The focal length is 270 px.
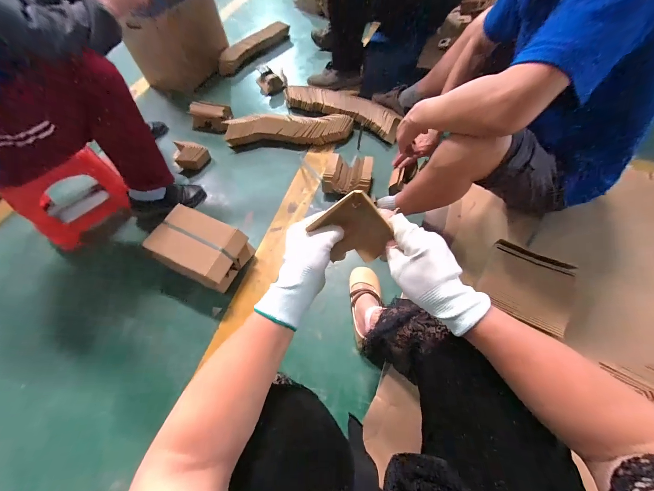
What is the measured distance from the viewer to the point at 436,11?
4.111 ft

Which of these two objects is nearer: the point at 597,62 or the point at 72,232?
the point at 597,62

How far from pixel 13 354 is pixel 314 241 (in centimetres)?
115.6

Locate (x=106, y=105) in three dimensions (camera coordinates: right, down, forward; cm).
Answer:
(-57.7, -36.6, 72.0)

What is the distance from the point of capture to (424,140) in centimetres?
93.5

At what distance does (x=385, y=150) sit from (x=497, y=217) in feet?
1.820

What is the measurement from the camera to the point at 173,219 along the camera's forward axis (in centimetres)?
79.6

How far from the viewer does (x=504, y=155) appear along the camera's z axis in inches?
19.68

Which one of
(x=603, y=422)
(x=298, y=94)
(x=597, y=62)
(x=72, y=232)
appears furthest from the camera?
(x=298, y=94)

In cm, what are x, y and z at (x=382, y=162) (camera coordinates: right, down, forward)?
(22.9, -34.5, 113.8)

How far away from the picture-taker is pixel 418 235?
30.6cm

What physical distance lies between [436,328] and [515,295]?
1.161ft

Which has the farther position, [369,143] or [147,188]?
[369,143]

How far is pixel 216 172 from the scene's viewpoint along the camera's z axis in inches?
44.40

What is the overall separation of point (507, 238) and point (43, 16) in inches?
45.38

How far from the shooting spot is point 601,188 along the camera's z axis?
25.41 inches

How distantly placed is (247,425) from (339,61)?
1.518m

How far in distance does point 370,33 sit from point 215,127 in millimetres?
827

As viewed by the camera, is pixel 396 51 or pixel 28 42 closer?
pixel 28 42

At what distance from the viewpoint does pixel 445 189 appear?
1.984 ft

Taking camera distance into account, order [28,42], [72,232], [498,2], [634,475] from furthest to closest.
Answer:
[72,232] > [498,2] > [28,42] > [634,475]

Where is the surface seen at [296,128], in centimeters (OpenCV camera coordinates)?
(-12.8, -48.6, 114.5)

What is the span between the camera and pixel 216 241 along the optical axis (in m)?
0.773
